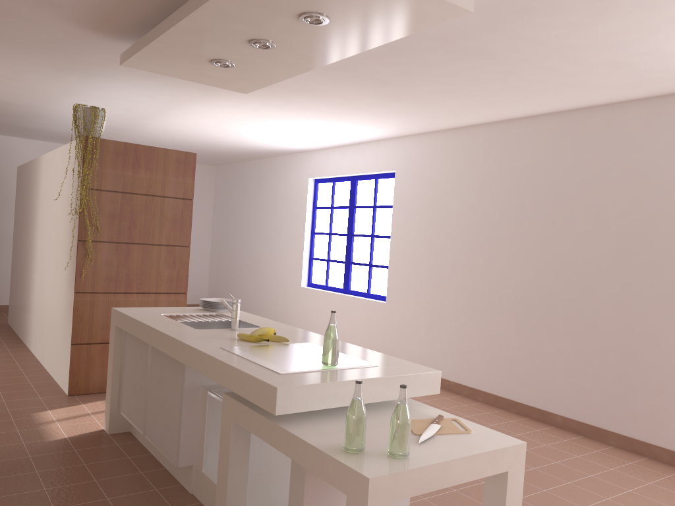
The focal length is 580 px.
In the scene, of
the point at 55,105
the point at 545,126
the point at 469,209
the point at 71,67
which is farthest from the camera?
the point at 55,105

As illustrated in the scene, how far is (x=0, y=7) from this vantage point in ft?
10.7

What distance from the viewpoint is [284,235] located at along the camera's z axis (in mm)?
8127

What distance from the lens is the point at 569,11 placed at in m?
2.78

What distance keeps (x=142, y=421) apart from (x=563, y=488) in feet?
8.04

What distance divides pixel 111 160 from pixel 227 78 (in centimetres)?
132

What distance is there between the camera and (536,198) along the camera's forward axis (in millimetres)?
4843

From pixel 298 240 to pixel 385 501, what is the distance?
6177mm

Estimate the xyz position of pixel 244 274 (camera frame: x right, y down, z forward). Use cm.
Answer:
(-143, 33, 904)

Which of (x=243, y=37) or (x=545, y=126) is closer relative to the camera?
(x=243, y=37)

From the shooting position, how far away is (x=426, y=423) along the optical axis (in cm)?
226

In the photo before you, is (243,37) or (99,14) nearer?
(243,37)

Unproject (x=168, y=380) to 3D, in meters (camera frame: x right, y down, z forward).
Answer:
(-0.88, 0.66, 3.04)

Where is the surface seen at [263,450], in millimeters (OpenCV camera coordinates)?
(-305, 812, 2403)

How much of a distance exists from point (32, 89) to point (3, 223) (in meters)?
3.82

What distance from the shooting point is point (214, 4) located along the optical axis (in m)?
2.64

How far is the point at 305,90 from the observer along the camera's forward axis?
15.1 feet

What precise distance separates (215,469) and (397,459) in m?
1.23

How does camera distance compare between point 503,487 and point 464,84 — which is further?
point 464,84

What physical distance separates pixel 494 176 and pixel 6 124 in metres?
5.97

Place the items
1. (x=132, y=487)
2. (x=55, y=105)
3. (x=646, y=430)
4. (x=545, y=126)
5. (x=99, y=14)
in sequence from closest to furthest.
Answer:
(x=132, y=487)
(x=99, y=14)
(x=646, y=430)
(x=545, y=126)
(x=55, y=105)

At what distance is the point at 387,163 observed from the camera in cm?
640

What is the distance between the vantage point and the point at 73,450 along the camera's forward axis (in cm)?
342
